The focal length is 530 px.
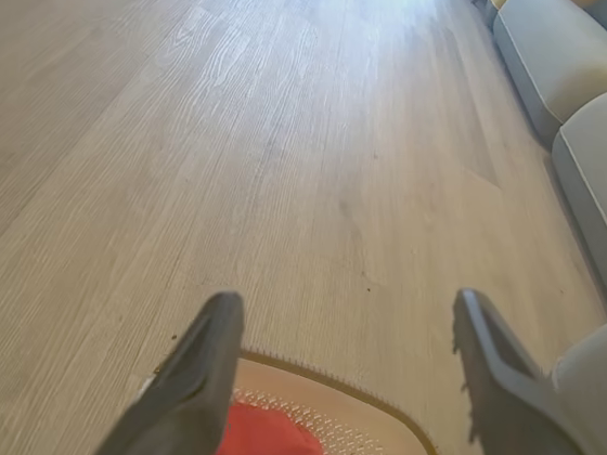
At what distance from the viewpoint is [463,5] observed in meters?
2.879

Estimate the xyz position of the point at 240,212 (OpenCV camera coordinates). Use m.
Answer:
(-0.100, -0.023, 0.859)

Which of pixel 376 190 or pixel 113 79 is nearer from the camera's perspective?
pixel 113 79

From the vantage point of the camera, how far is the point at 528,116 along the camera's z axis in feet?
6.859

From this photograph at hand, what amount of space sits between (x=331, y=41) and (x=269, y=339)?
1.087 meters

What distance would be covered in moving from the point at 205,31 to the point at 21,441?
93.8 cm

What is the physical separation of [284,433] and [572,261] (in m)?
1.147

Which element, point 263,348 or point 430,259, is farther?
point 430,259

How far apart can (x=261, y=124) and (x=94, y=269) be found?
1.648 feet

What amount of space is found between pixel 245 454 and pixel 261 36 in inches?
42.87

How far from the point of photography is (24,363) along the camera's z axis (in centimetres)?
55.5

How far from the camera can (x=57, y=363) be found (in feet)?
1.866

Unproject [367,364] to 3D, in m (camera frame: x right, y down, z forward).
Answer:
(0.093, 0.200, 0.762)

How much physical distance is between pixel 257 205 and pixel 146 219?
0.193m

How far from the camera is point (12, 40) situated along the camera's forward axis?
882 mm

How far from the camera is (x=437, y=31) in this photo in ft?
7.317

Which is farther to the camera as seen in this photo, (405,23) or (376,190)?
(405,23)

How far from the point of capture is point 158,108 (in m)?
0.942

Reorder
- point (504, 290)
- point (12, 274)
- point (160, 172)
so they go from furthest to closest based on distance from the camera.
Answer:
point (504, 290) → point (160, 172) → point (12, 274)

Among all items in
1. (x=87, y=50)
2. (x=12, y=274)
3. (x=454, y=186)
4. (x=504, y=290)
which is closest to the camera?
(x=12, y=274)

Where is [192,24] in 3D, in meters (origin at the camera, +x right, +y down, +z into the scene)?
(-0.241, -0.445, 1.204)

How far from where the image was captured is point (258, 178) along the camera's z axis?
3.089ft

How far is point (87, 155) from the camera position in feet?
2.592
